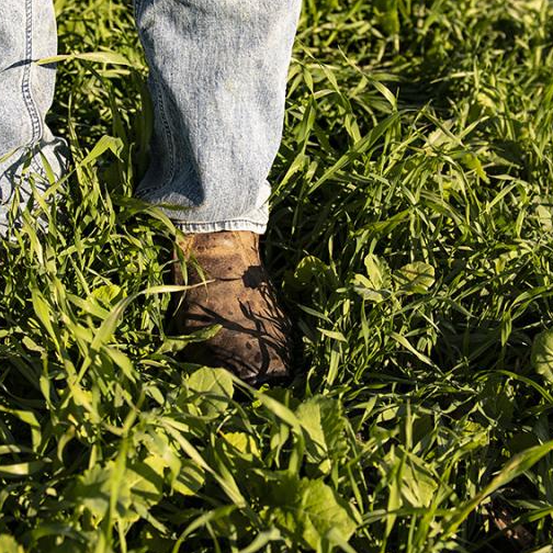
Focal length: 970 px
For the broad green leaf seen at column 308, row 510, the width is 5.3 centimetres.
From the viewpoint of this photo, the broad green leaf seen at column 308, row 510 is 83.6 centimetres away.
